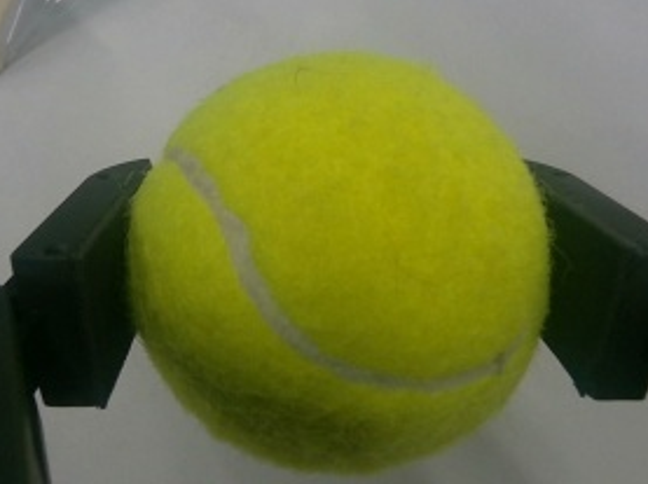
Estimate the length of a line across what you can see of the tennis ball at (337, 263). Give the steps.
Actual span ~ 6.5 cm
Endpoints: (129, 263), (548, 263)
Span in the image = 548 - 129 = 419 px
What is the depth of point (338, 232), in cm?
6.6
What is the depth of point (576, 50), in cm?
17.3
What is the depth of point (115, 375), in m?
0.081
